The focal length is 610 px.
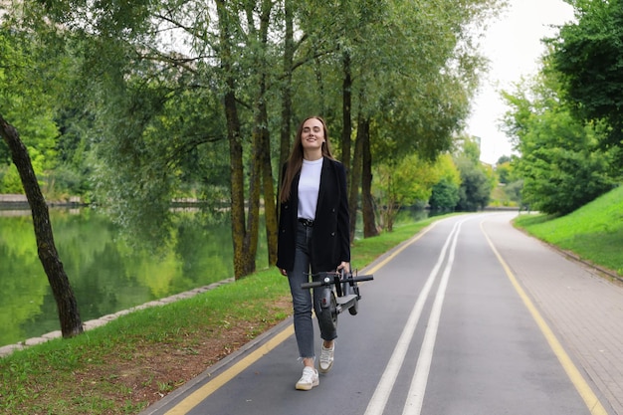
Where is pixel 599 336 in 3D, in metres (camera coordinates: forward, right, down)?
(7.66, 3.64, 1.63)

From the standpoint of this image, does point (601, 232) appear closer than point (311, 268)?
No

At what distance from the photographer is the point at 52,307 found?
15.5m

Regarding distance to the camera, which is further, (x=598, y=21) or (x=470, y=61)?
(x=470, y=61)

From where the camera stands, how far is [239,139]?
49.8ft

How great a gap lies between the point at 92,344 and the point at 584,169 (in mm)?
35602

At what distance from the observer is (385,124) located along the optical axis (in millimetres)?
25312

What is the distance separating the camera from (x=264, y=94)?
1359 centimetres

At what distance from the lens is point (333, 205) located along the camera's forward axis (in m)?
4.98

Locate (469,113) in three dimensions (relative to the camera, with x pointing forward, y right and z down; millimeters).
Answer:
(25094, 6529, -3872)

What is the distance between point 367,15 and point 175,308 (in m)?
6.59

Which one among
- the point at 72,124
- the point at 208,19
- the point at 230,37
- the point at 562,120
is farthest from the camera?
the point at 562,120

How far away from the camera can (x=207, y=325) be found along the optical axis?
7598 millimetres

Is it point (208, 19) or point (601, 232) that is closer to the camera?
point (208, 19)

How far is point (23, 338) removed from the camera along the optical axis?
1215cm

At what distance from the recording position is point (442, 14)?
15.9 m

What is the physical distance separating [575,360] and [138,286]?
49.9ft

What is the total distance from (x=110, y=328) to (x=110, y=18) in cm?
408

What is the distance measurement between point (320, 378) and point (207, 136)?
14035 mm

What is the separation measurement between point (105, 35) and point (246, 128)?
834cm

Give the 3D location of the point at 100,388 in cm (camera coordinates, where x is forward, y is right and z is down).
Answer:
(499, -174, 149)

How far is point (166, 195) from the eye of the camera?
18859 millimetres

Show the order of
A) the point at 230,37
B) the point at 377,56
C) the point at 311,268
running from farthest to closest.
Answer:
the point at 377,56 → the point at 230,37 → the point at 311,268
